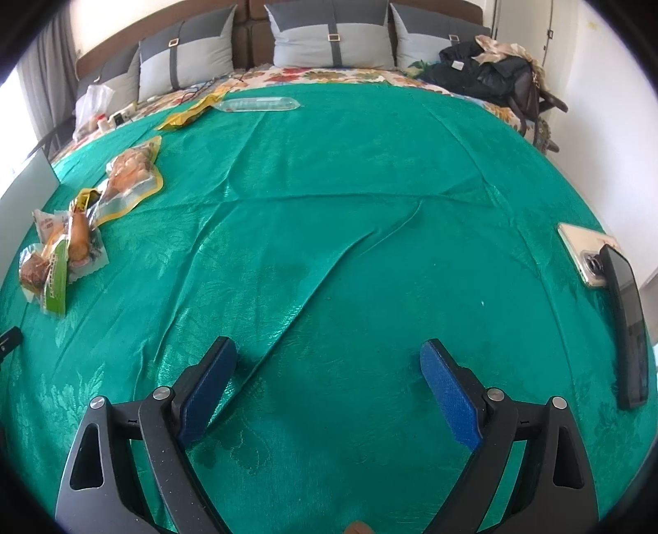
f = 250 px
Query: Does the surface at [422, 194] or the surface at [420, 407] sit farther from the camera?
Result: The surface at [422, 194].
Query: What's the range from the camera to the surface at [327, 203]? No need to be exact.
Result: 173 mm.
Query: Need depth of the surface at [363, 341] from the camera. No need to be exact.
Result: 117 mm.
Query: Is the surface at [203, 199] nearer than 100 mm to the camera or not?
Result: No.
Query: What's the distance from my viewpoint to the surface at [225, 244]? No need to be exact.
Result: 153 mm.
